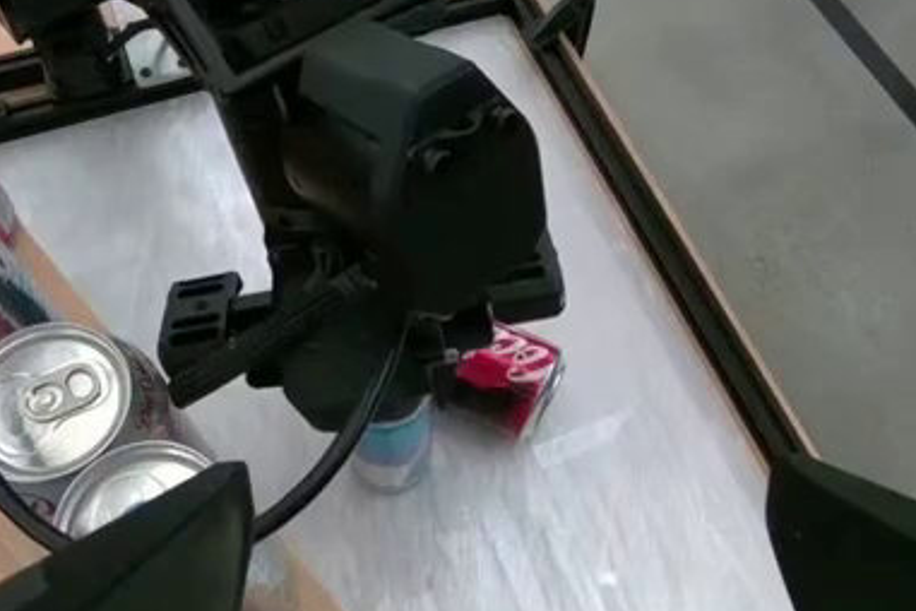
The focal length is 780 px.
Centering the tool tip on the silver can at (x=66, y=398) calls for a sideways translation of 128 mm left.
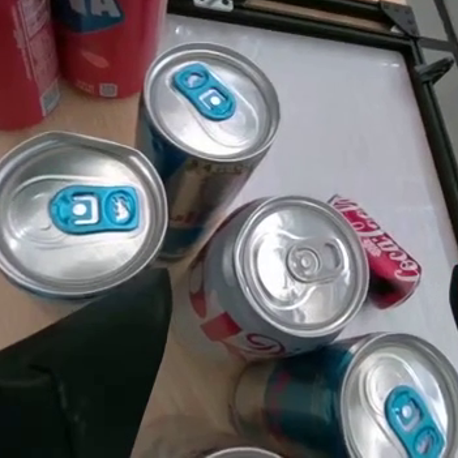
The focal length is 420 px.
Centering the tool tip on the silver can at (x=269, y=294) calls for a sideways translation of 11 mm left.
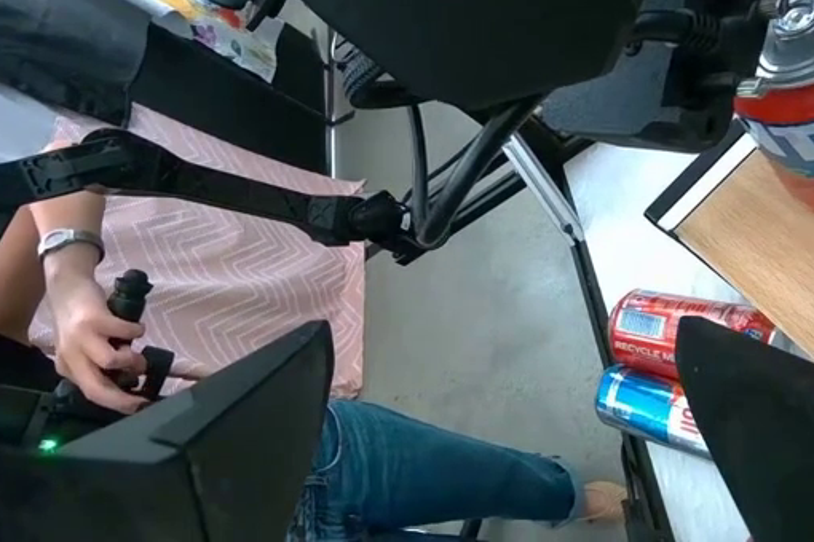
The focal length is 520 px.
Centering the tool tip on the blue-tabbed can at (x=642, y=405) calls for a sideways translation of 127 mm right.
